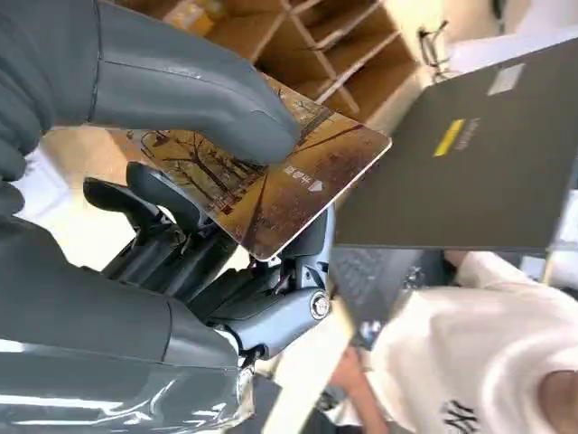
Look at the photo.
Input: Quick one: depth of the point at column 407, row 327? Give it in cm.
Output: approx. 89.0 cm
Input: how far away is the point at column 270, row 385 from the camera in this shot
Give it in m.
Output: approx. 0.436 m
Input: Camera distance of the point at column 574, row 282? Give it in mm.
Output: approx. 2721 mm
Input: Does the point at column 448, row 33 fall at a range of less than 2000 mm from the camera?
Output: yes
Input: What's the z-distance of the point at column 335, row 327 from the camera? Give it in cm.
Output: approx. 54.9 cm
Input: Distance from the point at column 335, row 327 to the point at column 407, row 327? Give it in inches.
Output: approx. 16.2 in
